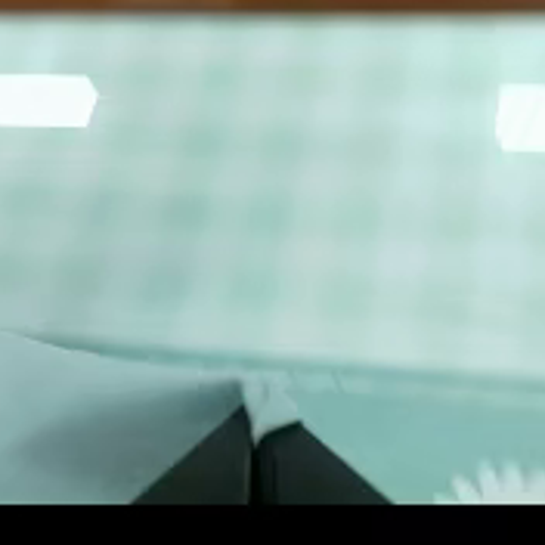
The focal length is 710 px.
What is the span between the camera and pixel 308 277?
1.560 feet

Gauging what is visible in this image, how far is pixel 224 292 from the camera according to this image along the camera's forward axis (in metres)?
0.48

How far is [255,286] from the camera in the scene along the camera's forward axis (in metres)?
0.48

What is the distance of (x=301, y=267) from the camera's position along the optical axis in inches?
18.79

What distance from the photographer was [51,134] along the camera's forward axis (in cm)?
54.6
